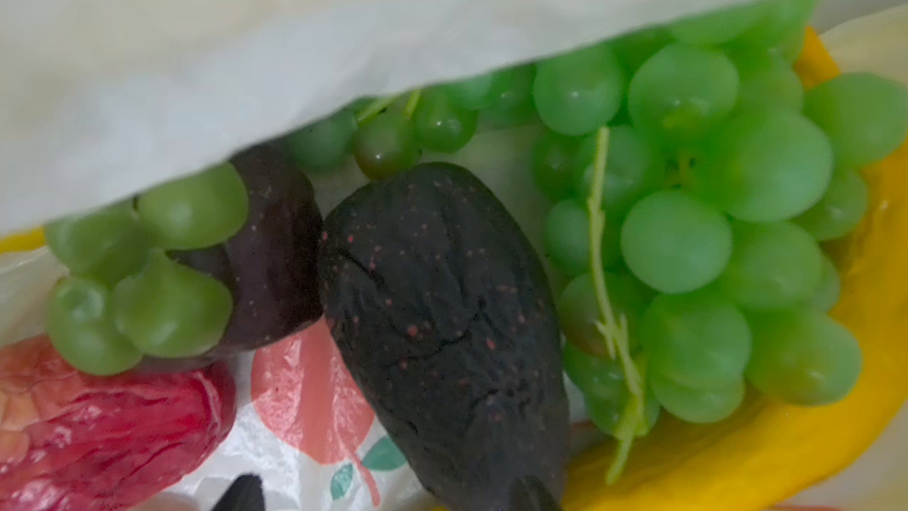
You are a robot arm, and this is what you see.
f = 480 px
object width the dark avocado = 4.6 cm
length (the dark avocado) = 7.9 cm
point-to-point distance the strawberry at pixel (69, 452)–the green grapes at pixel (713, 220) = 15.1 cm
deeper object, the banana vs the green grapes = the banana
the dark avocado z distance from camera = 10.0 cm
